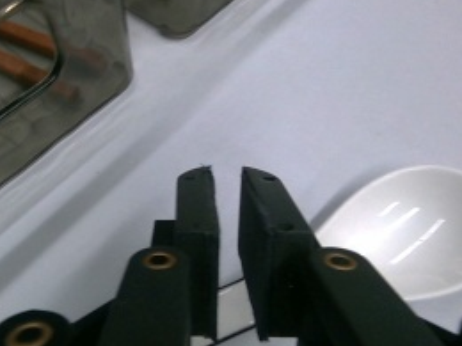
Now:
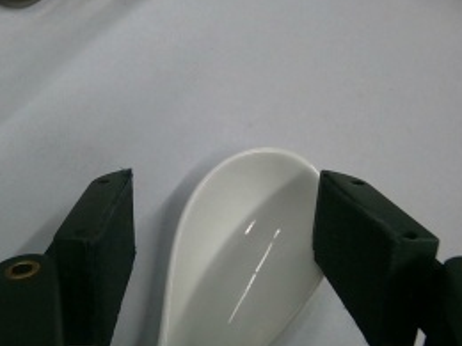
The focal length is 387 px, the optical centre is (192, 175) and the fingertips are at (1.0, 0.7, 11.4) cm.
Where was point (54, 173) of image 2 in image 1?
[219, 170]
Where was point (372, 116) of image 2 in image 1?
out of view
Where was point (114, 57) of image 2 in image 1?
[258, 77]
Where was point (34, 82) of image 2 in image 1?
[197, 98]
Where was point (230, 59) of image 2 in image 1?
[357, 76]
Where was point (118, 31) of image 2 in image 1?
[259, 54]
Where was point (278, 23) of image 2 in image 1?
[399, 42]
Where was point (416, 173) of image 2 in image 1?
out of view
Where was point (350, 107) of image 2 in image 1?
out of view
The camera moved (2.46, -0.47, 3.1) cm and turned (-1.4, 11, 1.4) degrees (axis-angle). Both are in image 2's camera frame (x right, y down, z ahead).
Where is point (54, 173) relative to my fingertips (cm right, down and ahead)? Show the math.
Match in image 1: (219, 170)
Lens distortion: small
Without the rotation = (219, 170) rotated by (1.4, -11, -1.4) degrees = (144, 161)
Disparity in x = 144 - 54 = 90 px
Pixels from centre = 144 - 192 = -48 px
Depth = (focal length · move right - pixels from centre · move ahead) / disparity = (387 · 2.46 - (-48) · 3.1) / 90 = (952.02 - (-148.8)) / 90 = 1100.82 / 90 = 12.2 cm
Right of the camera = (x - centre x) · depth / focal length = (54 - 192) · 12.2 / 387 = -4.4 cm
Down from the camera = (y - centre y) · depth / focal length = (173 - 175) · 12.2 / 387 = -0.1 cm
Offset = (right, down, depth) - fingertips = (-4.4, -0.1, 12.2) - (1.0, 0.7, 11.4) = (-5.4, -0.8, 0.8) cm
Between the fingers? no
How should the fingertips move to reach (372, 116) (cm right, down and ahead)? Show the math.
Match in image 1: out of view, so can't triangulate
Depth by eye ≈ 15.9 cm
Right of the camera = (x - centre x) · depth / focal length = (372 - 192) · 15.9 / 387 = 7.4 cm
Down from the camera = (y - centre y) · depth / focal length = (116 - 175) · 15.9 / 387 = -2.4 cm
Offset = (right, down, depth) - fingertips = (7.4, -2.4, 15.9) - (1.0, 0.7, 11.4) = (6.4, -3.1, 4.5) cm
Between the fingers? no
